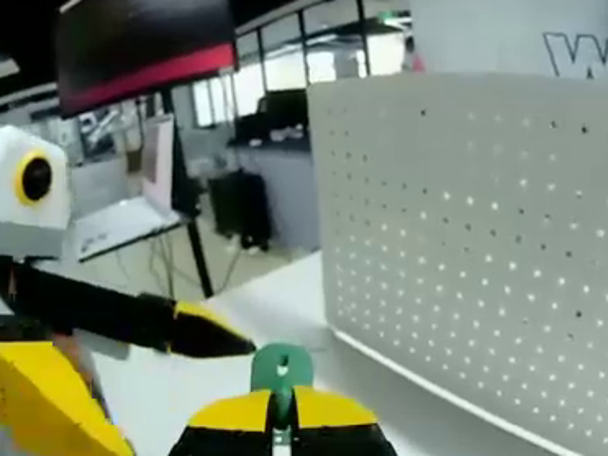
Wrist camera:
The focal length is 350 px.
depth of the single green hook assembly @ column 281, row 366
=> 12.6 centimeters.
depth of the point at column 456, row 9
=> 210.6 centimeters.
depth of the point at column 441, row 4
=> 216.3 centimeters.
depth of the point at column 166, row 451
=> 33.1 centimeters.
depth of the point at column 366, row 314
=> 46.3 centimeters.
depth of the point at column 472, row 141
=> 27.7 centimeters.
